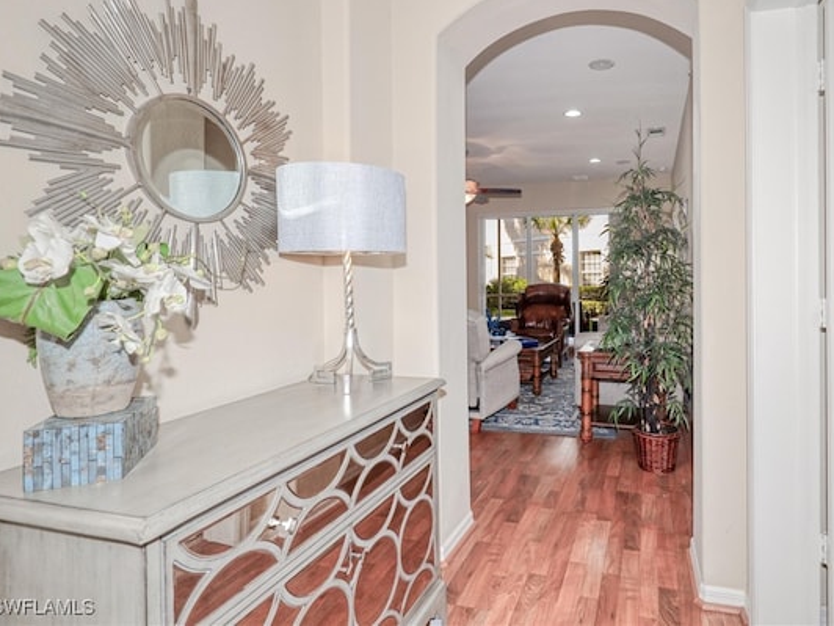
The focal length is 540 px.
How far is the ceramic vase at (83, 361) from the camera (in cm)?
98.0
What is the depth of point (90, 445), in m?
0.937
